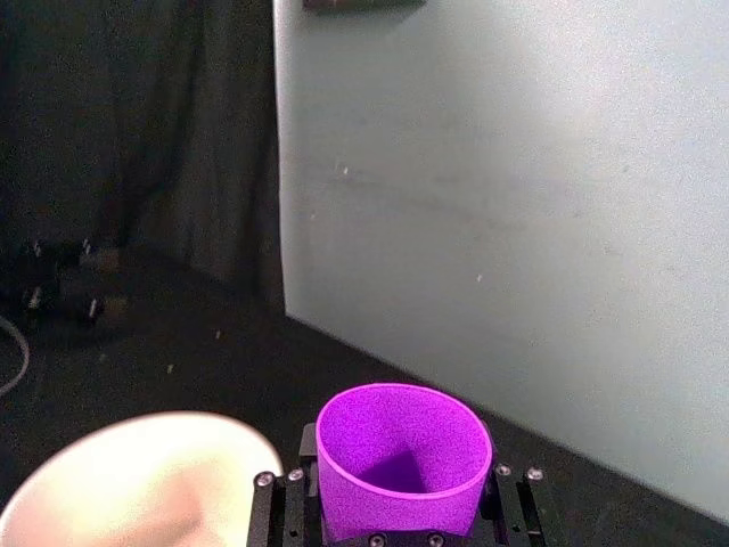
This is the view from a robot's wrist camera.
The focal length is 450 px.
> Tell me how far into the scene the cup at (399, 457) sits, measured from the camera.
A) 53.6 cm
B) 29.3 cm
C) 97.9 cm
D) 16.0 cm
D) 16.0 cm
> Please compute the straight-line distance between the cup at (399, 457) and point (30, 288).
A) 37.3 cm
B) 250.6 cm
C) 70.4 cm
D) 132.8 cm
A) 37.3 cm
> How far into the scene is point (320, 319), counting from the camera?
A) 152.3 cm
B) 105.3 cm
B) 105.3 cm
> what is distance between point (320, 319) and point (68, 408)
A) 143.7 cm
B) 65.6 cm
B) 65.6 cm
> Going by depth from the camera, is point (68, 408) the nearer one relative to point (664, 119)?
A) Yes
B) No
A) Yes
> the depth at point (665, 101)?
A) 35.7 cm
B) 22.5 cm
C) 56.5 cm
C) 56.5 cm
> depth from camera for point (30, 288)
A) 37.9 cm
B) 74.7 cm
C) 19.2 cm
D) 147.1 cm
A) 37.9 cm
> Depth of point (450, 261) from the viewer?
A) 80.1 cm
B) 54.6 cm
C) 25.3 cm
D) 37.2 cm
A) 80.1 cm
